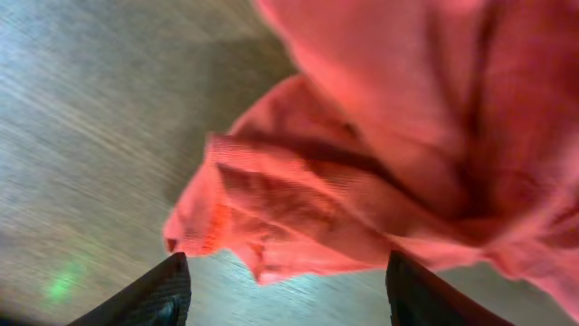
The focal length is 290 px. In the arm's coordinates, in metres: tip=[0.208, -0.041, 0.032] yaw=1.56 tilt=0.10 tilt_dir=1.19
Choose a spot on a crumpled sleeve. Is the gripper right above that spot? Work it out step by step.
Crumpled sleeve: at (272, 208)
Going straight down, the gripper lands at: (279, 189)
Gap right in the image ≈ -0.004 m
Gap up in the image ≈ 0.016 m, ignoring height (the point only appears below the landing spot because of the viewpoint)
Image right, in the arm's axes = (cos(yaw), sin(yaw)) = (cos(1.56), sin(1.56)) = (0.011, 1.000)
Image up, in the arm's axes = (-sin(yaw), cos(yaw)) = (-1.000, 0.011)
Move = gap right * image right + gap up * image up = -0.004 * (0.011, 1.000) + 0.016 * (-1.000, 0.011) = (-0.016, -0.004) m
Target = tip + move = (0.208, -0.041) + (-0.016, -0.004) = (0.192, -0.045) m
Length of the move = sqrt((-0.016)^2 + (-0.004)^2) = 0.016 m
Lined up (within 0.02 m)? 0.016 < 0.02, so yes
